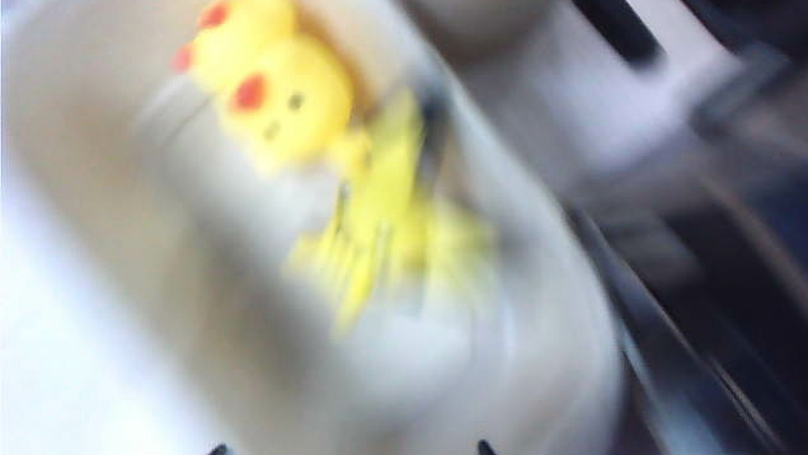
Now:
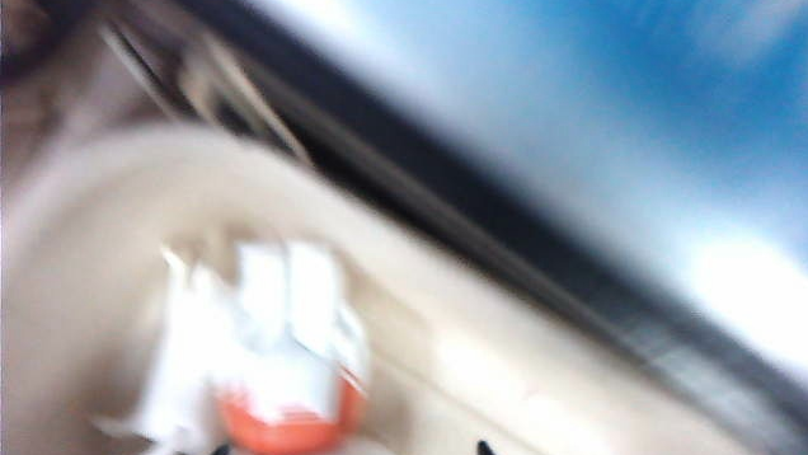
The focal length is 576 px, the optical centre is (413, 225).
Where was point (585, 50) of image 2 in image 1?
out of view
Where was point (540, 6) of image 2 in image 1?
out of view
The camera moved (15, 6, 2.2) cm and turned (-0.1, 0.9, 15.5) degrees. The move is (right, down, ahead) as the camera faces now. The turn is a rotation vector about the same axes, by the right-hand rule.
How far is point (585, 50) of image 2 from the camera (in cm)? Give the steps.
Match in image 1: out of view, so can't triangulate
Estimated depth ≈ 14.9 cm
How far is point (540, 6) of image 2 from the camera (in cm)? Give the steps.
Match in image 1: out of view, so can't triangulate
Estimated depth ≈ 14.9 cm
